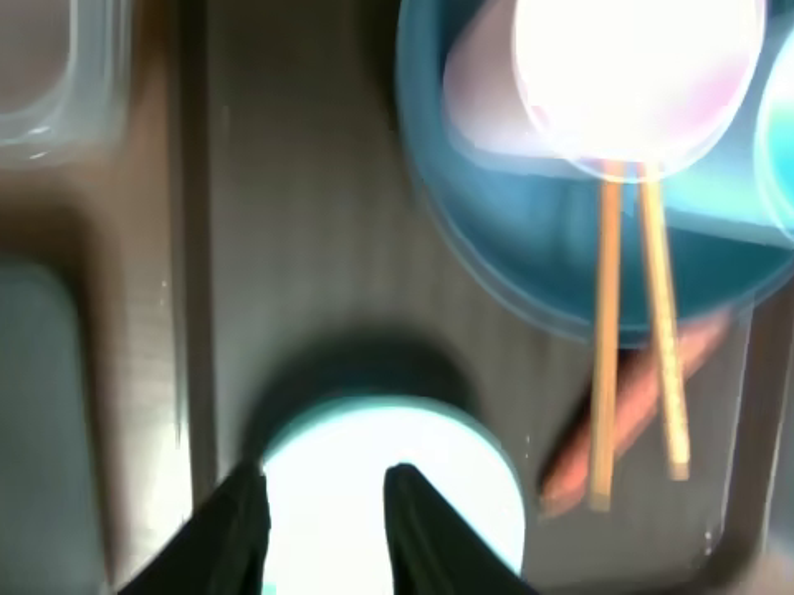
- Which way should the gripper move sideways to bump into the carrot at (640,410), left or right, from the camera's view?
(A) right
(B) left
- A
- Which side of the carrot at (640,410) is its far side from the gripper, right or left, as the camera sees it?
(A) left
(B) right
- B
